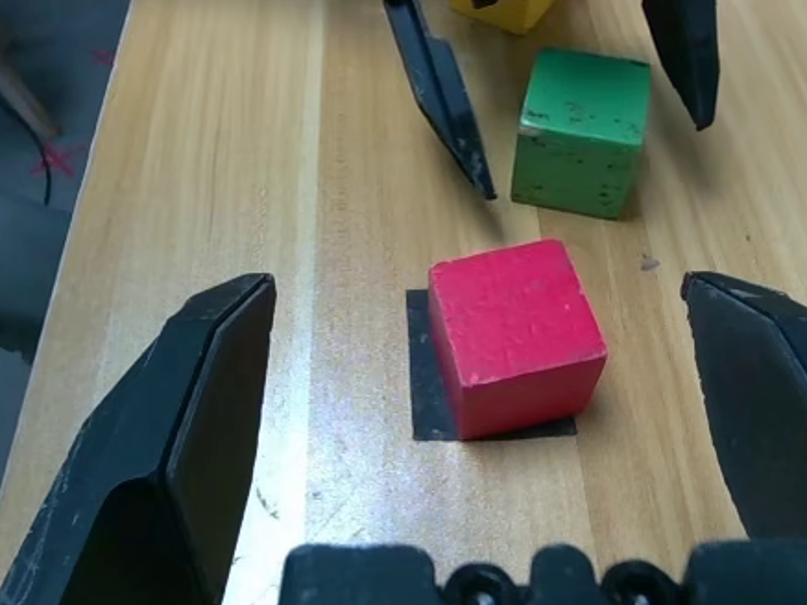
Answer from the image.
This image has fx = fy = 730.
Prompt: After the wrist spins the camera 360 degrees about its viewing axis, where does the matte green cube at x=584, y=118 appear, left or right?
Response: Right.

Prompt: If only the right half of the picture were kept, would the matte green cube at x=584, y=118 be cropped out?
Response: No.

